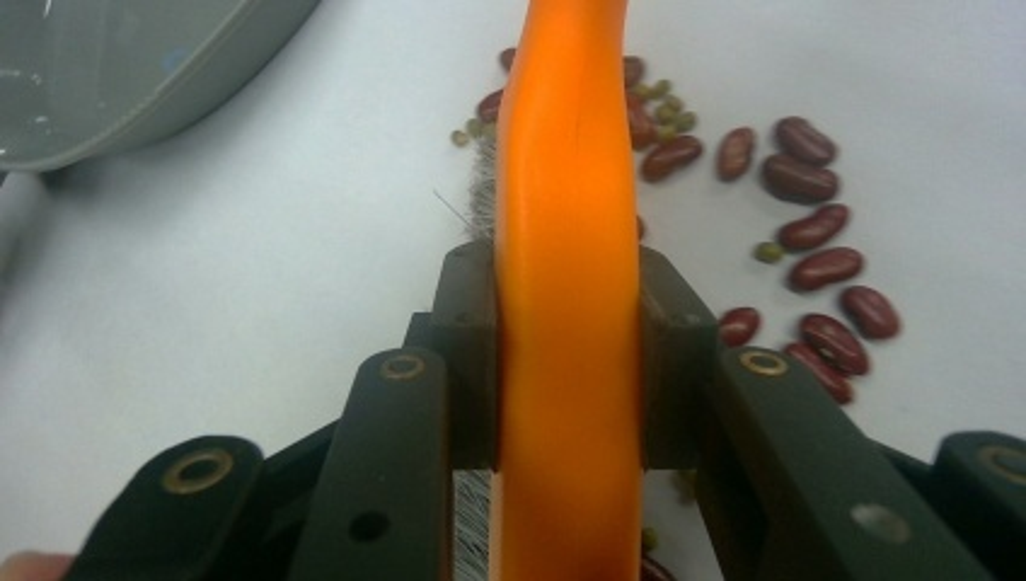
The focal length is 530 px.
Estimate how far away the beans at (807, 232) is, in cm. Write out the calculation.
True span ~ 1.5 cm
Endpoints: (783, 245), (847, 213)
Span in the image = sqrt((847 - 783)**2 + (245 - 213)**2) = 72 px
Depth = focal length * true span / span in the image = 530 * 1.5 / 72 = 11.0 cm
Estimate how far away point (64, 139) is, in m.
0.214
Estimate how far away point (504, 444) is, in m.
0.082
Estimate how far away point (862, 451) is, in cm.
5.6
